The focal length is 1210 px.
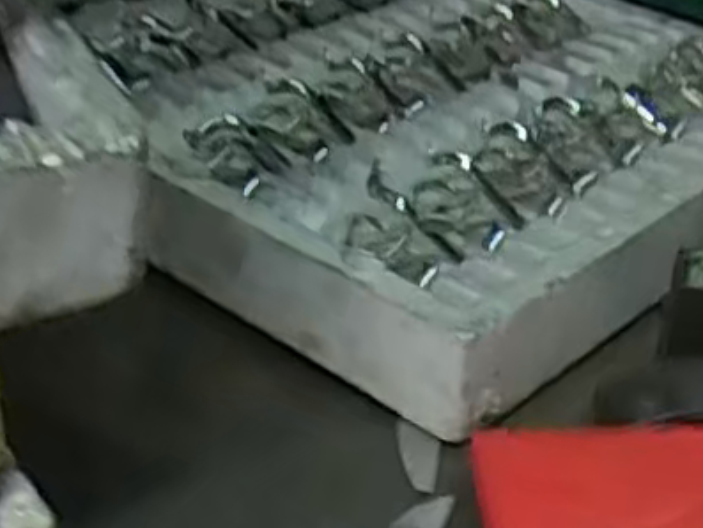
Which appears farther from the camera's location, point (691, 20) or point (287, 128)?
point (691, 20)

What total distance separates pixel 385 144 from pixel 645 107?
236 mm

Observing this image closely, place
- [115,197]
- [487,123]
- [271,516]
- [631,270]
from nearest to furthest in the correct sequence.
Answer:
1. [115,197]
2. [271,516]
3. [631,270]
4. [487,123]

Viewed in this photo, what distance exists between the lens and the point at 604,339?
81.0 centimetres

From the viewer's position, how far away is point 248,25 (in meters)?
1.124

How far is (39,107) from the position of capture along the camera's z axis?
1.705 ft

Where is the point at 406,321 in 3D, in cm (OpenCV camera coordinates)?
(3.3, 3.5, 73.2)

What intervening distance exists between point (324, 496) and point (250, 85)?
38.0 centimetres

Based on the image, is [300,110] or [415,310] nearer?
[415,310]

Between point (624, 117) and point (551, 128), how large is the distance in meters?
0.076

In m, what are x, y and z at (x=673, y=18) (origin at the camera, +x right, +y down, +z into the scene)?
(0.314, -0.239, 1.171)

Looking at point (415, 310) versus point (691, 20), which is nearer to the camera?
point (415, 310)

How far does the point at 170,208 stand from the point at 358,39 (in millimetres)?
295

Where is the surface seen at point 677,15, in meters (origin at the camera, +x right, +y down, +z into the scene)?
(0.323, -0.247, 1.192)

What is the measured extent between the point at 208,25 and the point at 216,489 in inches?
20.24

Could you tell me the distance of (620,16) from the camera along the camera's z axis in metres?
1.168

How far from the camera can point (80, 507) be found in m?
0.707

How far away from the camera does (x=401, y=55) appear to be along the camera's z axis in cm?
103.2

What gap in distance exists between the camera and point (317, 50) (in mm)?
1037

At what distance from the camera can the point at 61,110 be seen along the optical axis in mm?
505

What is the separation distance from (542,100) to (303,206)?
0.262 metres

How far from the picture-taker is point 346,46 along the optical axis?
104.7 centimetres

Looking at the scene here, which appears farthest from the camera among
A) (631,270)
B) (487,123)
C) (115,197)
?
(487,123)
